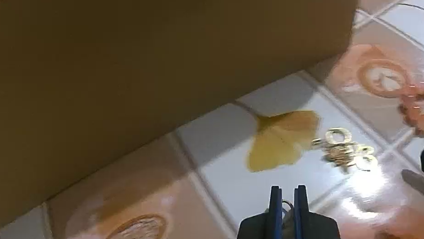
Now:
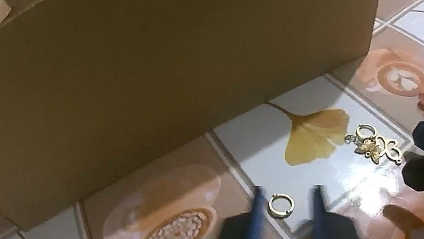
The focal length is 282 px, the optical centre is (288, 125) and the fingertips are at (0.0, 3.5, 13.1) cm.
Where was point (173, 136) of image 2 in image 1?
[133, 137]
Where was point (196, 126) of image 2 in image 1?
[160, 126]
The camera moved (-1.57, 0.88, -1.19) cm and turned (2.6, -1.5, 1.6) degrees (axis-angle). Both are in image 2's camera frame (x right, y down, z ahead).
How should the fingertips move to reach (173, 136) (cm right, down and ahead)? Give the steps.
Same point in image 1: (133, 137)
Lens distortion: too large to triangulate
Estimated depth: about 15.4 cm
Right of the camera: about -6.7 cm
Down from the camera: about 0.6 cm
Offset = (right, down, depth) - fingertips = (-6.7, 0.6, 15.4) - (0.0, 3.5, 13.1) = (-6.7, -2.9, 2.3) cm
Between the fingers? no
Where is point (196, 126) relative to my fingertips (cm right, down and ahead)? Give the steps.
Same point in image 1: (160, 126)
Lens distortion: too large to triangulate
Estimated depth: about 16.1 cm
Right of the camera: about -5.5 cm
Down from the camera: about 0.1 cm
Offset = (right, down, depth) - fingertips = (-5.5, 0.1, 16.1) - (0.0, 3.5, 13.1) = (-5.5, -3.4, 3.0) cm
Between the fingers? no
